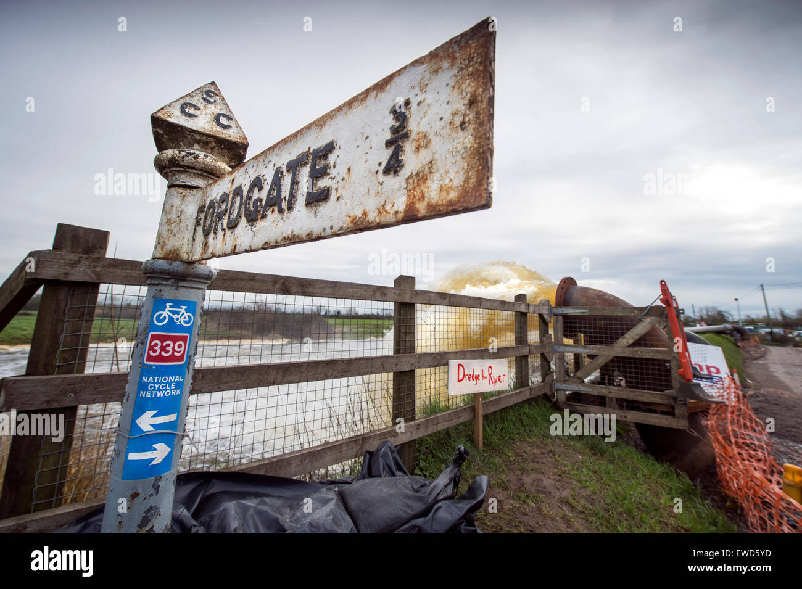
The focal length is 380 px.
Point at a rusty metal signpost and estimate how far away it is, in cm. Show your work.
Pixel: (283, 208)
Opposite edges: (103, 528), (488, 19)
Size in the image = √((488 - 103)² + (528 - 19)²) = 638 px
Actual size ≈ 152.7 cm
Distance from the camera = focal length · actual size / size in the image = 380 · 152.7 / 638 = 90.9 cm
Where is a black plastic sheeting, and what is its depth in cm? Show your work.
Pixel: (322, 502)
Opposite edges: (56, 531), (483, 496)
Size in the image = √((483 - 56)² + (531 - 496)²) = 428 px
Actual size ≈ 156.4 cm
Distance from the camera = focal length · actual size / size in the image = 380 · 156.4 / 428 = 138.9 cm
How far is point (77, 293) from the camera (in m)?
1.370
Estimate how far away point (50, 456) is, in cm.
129.7
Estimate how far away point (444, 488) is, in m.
1.506
